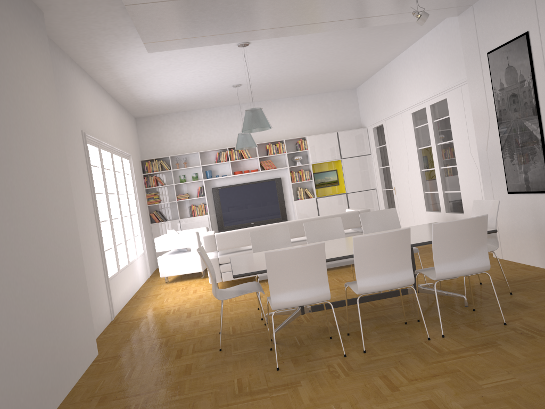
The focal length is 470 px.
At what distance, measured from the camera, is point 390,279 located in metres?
3.76

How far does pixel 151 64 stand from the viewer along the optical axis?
706 cm

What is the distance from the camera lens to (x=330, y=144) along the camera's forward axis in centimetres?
1116

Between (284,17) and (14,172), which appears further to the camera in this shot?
(284,17)

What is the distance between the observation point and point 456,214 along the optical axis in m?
7.63

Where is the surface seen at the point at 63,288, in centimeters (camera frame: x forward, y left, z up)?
(410, 182, -82)

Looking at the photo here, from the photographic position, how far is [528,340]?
349 centimetres

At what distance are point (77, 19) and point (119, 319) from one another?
12.1 feet

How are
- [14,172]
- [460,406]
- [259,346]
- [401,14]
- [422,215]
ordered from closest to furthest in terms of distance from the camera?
[460,406], [14,172], [259,346], [401,14], [422,215]

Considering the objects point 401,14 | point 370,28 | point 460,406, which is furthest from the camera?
point 370,28

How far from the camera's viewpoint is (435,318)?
170 inches

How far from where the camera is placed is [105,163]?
7.44 meters

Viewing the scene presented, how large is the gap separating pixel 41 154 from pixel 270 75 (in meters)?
5.57

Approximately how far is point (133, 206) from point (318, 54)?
4576 mm

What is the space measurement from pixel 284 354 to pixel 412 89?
6.11 m

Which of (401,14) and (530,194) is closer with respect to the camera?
(530,194)

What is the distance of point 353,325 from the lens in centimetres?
447

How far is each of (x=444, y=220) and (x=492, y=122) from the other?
2.49 meters

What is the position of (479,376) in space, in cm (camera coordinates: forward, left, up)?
(303, -133, -117)

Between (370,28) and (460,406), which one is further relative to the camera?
(370,28)

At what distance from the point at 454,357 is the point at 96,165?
5449 mm

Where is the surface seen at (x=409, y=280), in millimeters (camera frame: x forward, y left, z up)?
(3799, -1103, -690)

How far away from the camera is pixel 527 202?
557 centimetres
